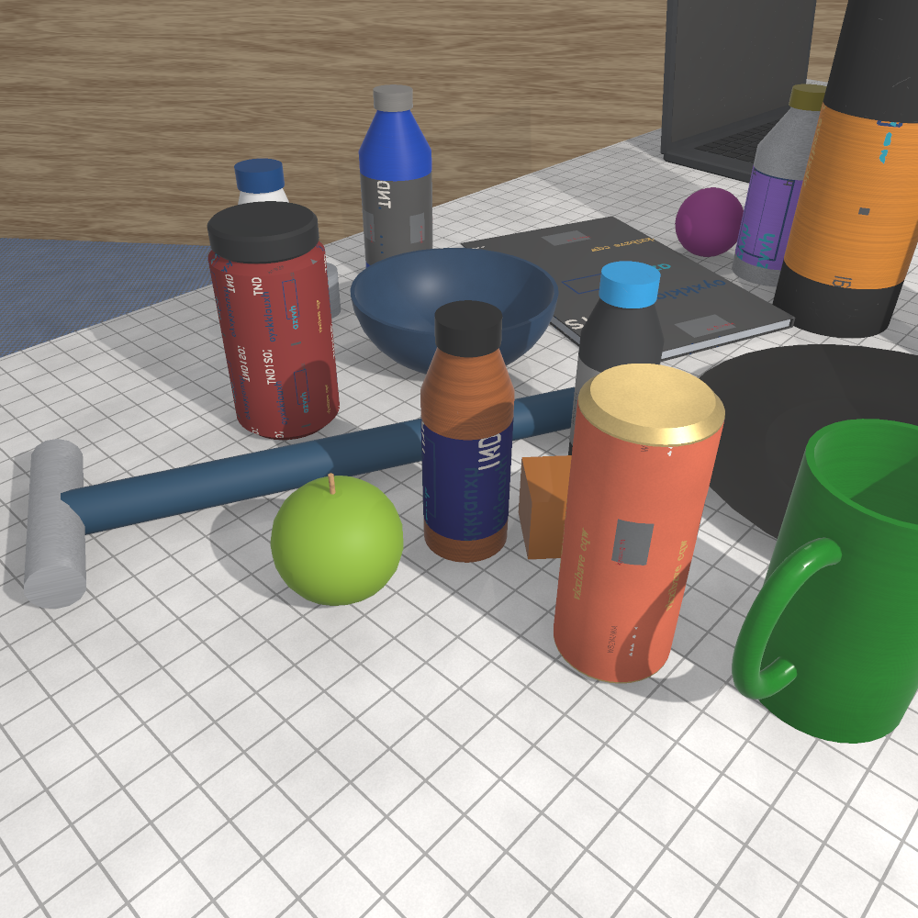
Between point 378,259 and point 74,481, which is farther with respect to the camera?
point 378,259

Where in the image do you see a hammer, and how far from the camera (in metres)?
(208, 487), 0.439 metres

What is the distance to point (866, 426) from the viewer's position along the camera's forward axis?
32.2 centimetres

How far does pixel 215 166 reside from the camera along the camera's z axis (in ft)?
9.948

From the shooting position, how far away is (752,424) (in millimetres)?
513

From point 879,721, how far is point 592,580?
0.128 metres

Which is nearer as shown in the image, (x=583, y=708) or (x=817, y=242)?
(x=583, y=708)

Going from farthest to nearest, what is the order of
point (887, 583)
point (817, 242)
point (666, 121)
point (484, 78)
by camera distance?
point (484, 78)
point (666, 121)
point (817, 242)
point (887, 583)

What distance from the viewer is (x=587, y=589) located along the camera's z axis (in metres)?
0.331

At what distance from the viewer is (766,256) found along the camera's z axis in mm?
685

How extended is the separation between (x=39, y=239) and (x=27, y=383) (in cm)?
313.6

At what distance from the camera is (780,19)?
1.052m

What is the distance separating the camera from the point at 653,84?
2746mm

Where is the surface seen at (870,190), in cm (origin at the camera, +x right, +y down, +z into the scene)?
(28.0, -18.3, 55.9)

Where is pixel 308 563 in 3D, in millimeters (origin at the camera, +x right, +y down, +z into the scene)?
(-66, 46, 362)

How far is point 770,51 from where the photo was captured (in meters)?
1.060

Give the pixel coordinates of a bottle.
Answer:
(466, 434)

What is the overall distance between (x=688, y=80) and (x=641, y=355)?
26.91 inches

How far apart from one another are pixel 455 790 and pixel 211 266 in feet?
0.987
